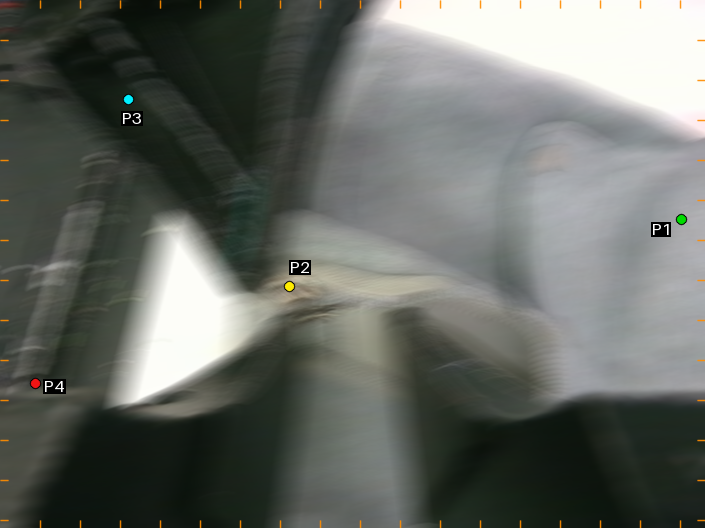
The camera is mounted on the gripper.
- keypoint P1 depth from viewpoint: 241 mm.
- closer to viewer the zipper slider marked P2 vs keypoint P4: The zipper slider marked P2.
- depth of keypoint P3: 102 mm.
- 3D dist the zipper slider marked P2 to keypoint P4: 169 mm.
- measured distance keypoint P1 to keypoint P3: 278 mm.
